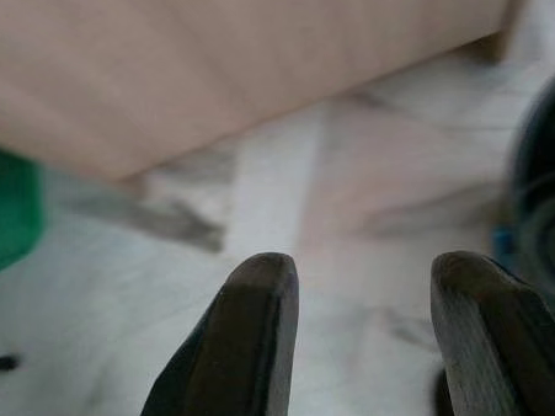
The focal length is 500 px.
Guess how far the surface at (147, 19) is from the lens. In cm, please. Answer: 42.7 cm
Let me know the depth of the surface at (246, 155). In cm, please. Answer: 74.9 cm
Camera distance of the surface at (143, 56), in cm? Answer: 46.8 cm
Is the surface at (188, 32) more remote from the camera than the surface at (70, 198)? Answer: no
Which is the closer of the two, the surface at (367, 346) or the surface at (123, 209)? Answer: the surface at (367, 346)
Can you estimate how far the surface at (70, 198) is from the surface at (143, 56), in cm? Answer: 47.0 cm
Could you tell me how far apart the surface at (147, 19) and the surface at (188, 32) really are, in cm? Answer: 4.1 cm
